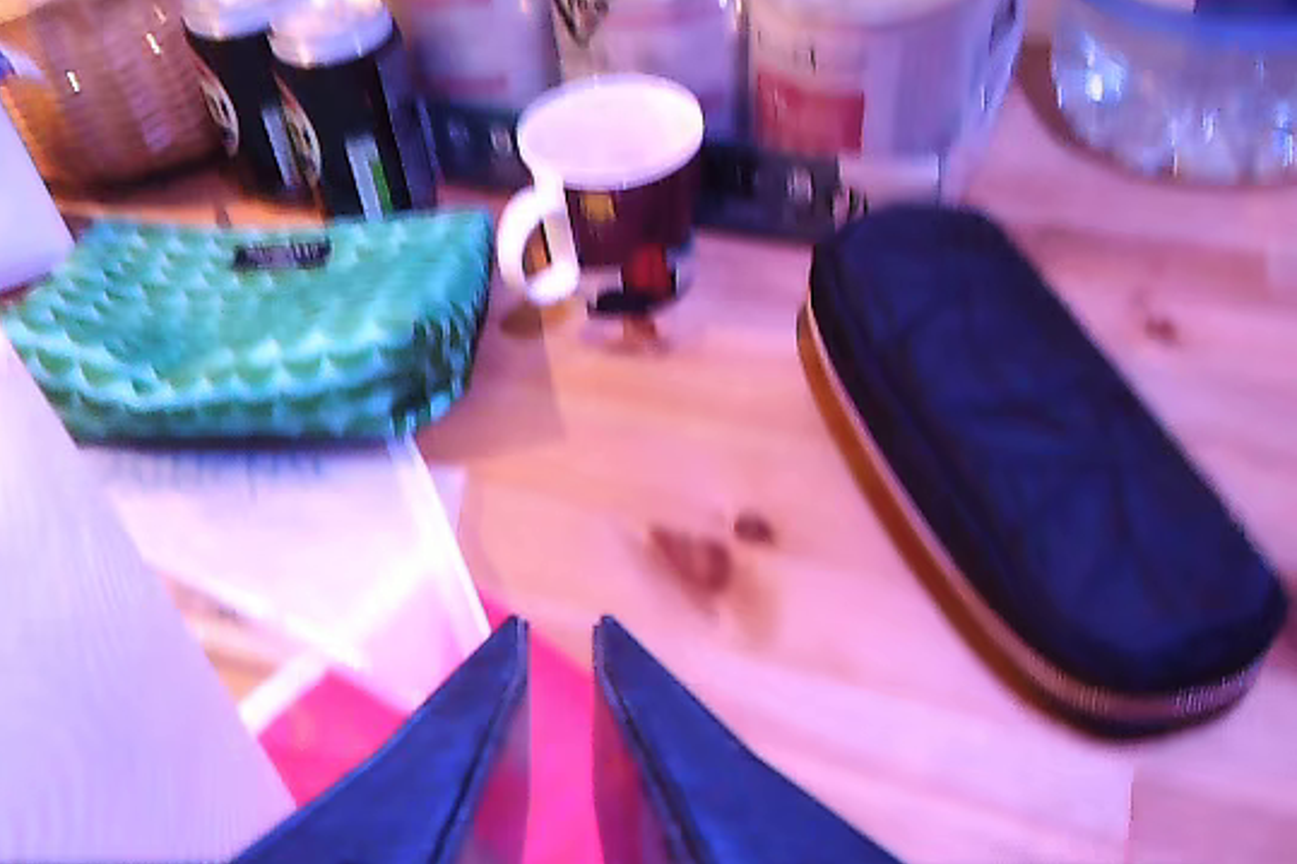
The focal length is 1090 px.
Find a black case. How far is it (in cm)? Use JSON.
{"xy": [1086, 554], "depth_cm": 33.1}
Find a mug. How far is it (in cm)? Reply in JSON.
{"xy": [609, 140], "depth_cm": 47.8}
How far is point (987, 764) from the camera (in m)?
0.34
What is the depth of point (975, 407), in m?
0.38
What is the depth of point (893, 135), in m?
0.48
